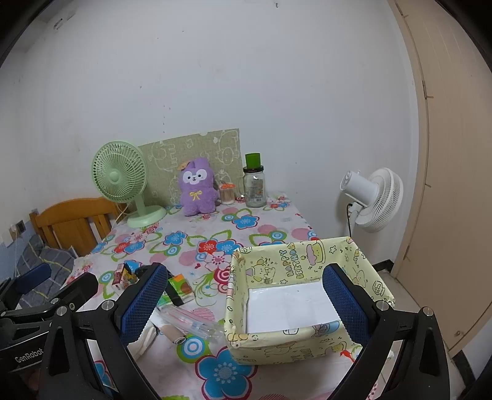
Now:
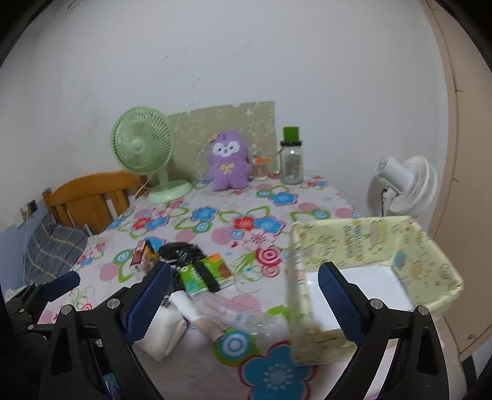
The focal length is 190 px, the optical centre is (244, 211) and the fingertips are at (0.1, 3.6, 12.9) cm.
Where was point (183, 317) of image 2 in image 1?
[153, 325]
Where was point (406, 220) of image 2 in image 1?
[346, 240]
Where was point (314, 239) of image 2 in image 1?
[253, 262]
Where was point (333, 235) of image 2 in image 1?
[269, 258]
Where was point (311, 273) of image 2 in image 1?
[257, 289]
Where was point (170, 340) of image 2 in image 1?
[143, 343]
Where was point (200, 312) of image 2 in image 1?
[165, 321]
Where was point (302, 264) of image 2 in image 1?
[236, 284]
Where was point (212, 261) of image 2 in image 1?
[176, 280]
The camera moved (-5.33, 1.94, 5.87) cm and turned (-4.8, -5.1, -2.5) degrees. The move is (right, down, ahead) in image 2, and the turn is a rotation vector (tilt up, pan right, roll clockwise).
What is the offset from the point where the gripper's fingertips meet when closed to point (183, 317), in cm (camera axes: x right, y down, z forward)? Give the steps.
Match in image 1: (153, 325)
Lens distortion: too large to triangulate
Estimated depth ≈ 22.0 cm
Right of the camera ≈ -8.3 cm
Down from the camera ≈ 14.6 cm
From the fingertips = (right, down, depth) - fingertips = (-8.3, 14.6, 22.0) - (0.1, 3.6, 12.9) = (-8.4, 11.0, 9.1) cm
Between the fingers? no
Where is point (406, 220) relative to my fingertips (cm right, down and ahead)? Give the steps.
Match in image 1: (346, 240)
Lens distortion: too large to triangulate
Estimated depth ≈ 20.5 cm
Right of the camera ≈ 24.2 cm
Down from the camera ≈ 1.3 cm
From the fingertips = (right, down, depth) - fingertips = (24.2, 1.3, 20.5) - (0.1, 3.6, 12.9) = (24.1, -2.3, 7.6) cm
Between the fingers? no
